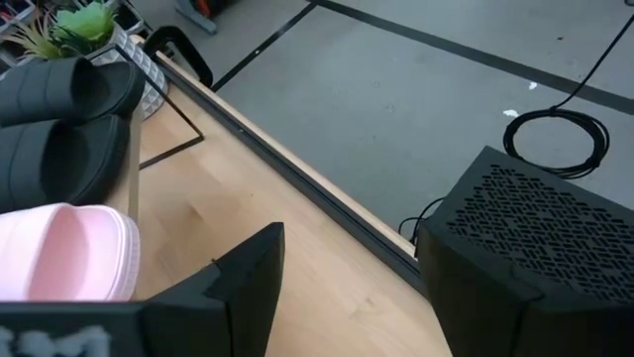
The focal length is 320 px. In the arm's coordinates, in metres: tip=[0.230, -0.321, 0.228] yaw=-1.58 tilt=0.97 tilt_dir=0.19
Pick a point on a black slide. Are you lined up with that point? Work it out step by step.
Black slide: at (73, 90)
Where the gripper would land if lowered vertically: (400, 333)
Offset right in the image ~ -0.280 m
Offset up in the image ~ 0.209 m
Image right, in the arm's axes = (cos(yaw), sin(yaw)) = (cos(-1.58), sin(-1.58)) = (-0.009, -1.000)
Image up, in the arm's axes = (-sin(yaw), cos(yaw)) = (1.000, -0.009)
Move = offset right * image right + offset up * image up = -0.280 * (-0.009, -1.000) + 0.209 * (1.000, -0.009) = (0.212, 0.278) m
Goal = tip + move = (0.230, -0.321) + (0.212, 0.278) = (0.442, -0.043) m
Length of the move = sqrt(0.212**2 + 0.278**2) = 0.350 m
Lined up (within 0.02 m)? 0.350 >= 0.02, so no
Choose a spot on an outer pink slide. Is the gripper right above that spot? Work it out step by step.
Outer pink slide: at (69, 246)
Where the gripper would land if lowered vertically: (400, 333)
Offset right in the image ~ -0.196 m
Offset up in the image ~ 0.036 m
Image right, in the arm's axes = (cos(yaw), sin(yaw)) = (cos(-1.58), sin(-1.58)) = (-0.009, -1.000)
Image up, in the arm's axes = (-sin(yaw), cos(yaw)) = (1.000, -0.009)
Move = offset right * image right + offset up * image up = -0.196 * (-0.009, -1.000) + 0.036 * (1.000, -0.009) = (0.038, 0.196) m
Goal = tip + move = (0.230, -0.321) + (0.038, 0.196) = (0.268, -0.125) m
Length of the move = sqrt(0.038**2 + 0.196**2) = 0.200 m
Lined up (within 0.02 m)? 0.200 >= 0.02, so no
